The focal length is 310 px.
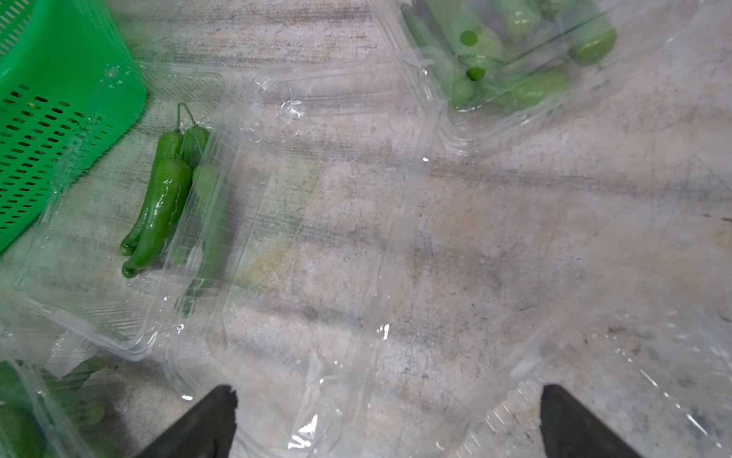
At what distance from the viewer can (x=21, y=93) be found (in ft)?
0.778

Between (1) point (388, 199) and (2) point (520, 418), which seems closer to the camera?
(2) point (520, 418)

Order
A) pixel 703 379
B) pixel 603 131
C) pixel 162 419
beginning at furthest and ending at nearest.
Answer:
1. pixel 162 419
2. pixel 603 131
3. pixel 703 379

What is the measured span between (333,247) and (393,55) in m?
0.143

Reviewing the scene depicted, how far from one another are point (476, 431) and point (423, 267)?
0.089 meters

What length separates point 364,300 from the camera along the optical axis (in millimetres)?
204

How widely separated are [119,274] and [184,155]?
4.55 inches

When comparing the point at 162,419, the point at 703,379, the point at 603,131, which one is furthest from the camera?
the point at 162,419

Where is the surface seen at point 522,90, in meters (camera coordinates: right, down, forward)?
(0.088, -0.072, 0.169)

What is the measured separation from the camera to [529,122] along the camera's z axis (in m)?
0.194

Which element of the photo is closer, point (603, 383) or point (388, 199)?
point (603, 383)

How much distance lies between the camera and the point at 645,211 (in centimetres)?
16.3

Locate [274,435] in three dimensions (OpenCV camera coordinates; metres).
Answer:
(-0.058, 0.123, 0.204)

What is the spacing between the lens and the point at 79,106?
0.268 meters

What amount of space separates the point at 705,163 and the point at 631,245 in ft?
0.188

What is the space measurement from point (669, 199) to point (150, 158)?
0.388 metres

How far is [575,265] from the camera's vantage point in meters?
0.168

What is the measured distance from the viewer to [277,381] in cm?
21.1

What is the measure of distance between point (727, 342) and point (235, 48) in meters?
0.389

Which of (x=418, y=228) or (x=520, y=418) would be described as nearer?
(x=520, y=418)

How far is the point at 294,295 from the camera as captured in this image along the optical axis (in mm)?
221

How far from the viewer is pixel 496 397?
6.60 inches

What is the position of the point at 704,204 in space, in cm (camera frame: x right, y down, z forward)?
(18.1, -1.2, 15.5)
